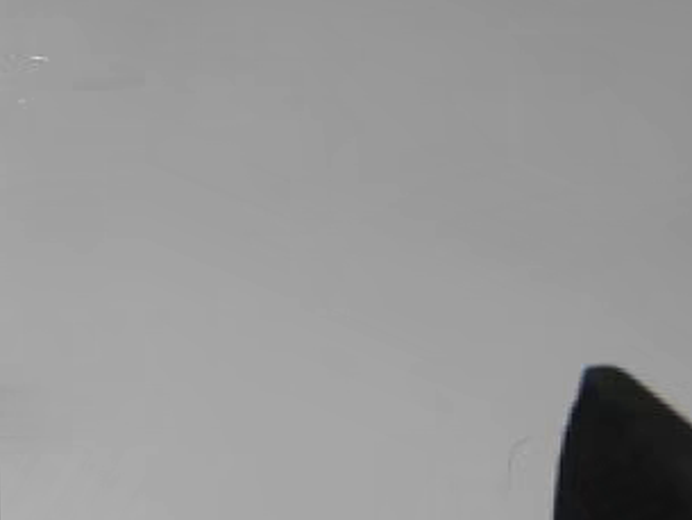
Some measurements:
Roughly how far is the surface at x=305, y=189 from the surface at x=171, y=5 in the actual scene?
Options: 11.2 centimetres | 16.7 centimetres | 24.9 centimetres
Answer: 11.2 centimetres
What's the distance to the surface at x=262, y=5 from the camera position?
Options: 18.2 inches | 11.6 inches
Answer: 18.2 inches
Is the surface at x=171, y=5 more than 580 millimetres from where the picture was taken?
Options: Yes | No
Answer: No
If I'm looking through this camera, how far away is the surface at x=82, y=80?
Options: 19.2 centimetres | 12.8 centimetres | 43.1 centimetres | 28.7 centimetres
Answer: 43.1 centimetres
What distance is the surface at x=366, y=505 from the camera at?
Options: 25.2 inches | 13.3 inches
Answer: 13.3 inches
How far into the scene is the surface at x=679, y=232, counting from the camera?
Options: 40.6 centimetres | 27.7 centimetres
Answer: 40.6 centimetres
